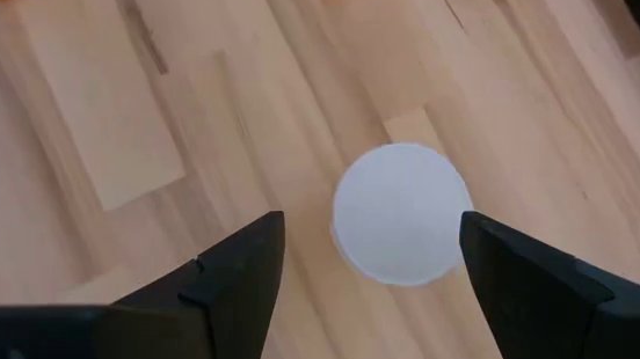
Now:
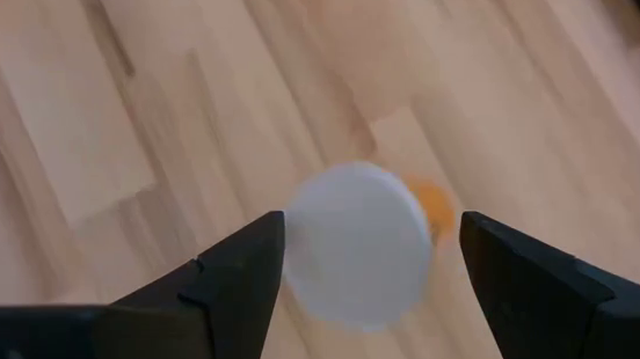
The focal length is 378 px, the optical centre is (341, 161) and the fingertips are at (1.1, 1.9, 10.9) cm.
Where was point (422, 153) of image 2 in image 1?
[434, 151]
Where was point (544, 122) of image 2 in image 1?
[547, 126]
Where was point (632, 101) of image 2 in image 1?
[629, 109]
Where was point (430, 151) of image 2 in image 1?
[442, 149]
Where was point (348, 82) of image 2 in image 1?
[365, 82]
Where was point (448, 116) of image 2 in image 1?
[458, 117]
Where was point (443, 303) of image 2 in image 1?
[452, 296]
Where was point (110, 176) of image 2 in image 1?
[145, 165]
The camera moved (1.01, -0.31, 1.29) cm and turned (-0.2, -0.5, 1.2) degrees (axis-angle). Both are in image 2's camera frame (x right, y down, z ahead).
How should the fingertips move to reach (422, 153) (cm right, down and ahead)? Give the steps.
Same point in image 1: (434, 151)
Lens distortion: small
With the camera's turn undone = (434, 151) rotated by (0.2, 0.5, -1.2) degrees = (437, 148)
Disparity in x = 437 - 422 = 15 px
Pixels from centre = 437 - 341 = 96 px
Depth = (focal length * move right - pixels from centre * move ahead) / disparity = (378 * 1.01 - 96 * 1.29) / 15 = (381.78 - 123.84) / 15 = 257.94 / 15 = 17.2 cm
Right of the camera = (x - centre x) * depth / focal length = (422 - 341) * 17.2 / 378 = 3.7 cm
Down from the camera = (y - centre y) * depth / focal length = (153 - 161) * 17.2 / 378 = -0.4 cm
From the fingertips = (right, down, depth) - fingertips = (3.7, -0.4, 17.2) - (1.1, 1.9, 10.9) = (2.6, -2.3, 6.3) cm
Would closing now pinch that exact spot? no
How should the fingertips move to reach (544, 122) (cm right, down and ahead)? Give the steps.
Same point in image 1: (547, 126)
Lens distortion: small
With the camera's turn undone = (547, 126) rotated by (0.2, 0.5, -1.2) degrees = (551, 120)
Disparity in x = 551 - 544 = 7 px, too small to triangulate
Estimated depth ~ 18.4 cm
Right of the camera = (x - centre x) * depth / focal length = (544 - 341) * 18.4 / 378 = 9.9 cm
Down from the camera = (y - centre y) * depth / focal length = (122 - 161) * 18.4 / 378 = -1.9 cm
From the fingertips = (right, down, depth) - fingertips = (9.9, -1.9, 18.4) - (1.1, 1.9, 10.9) = (8.8, -3.8, 7.5) cm
Would closing now pinch that exact spot? no
